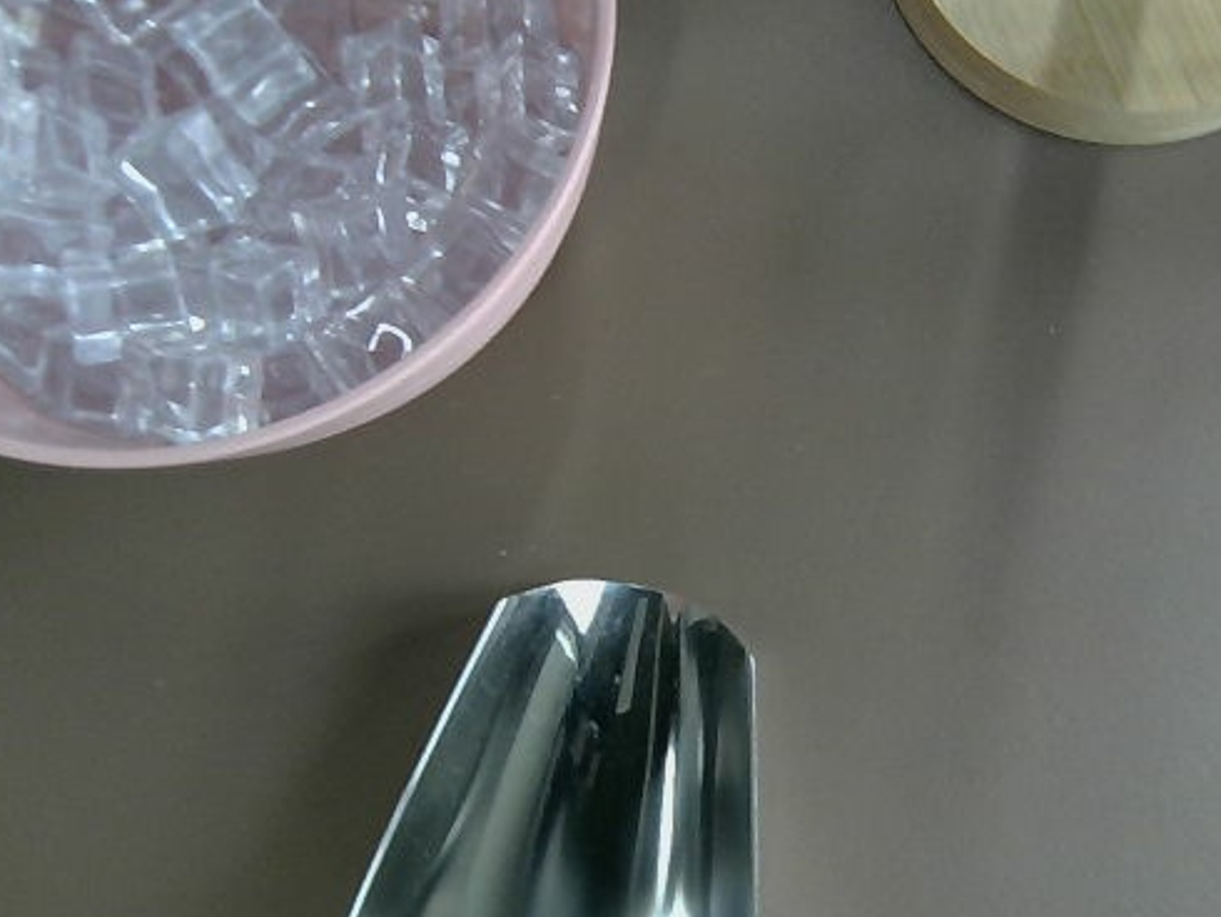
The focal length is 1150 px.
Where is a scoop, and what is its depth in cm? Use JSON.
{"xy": [566, 855], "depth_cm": 28.8}
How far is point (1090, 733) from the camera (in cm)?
32.1
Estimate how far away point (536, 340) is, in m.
0.336
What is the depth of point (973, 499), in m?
0.331
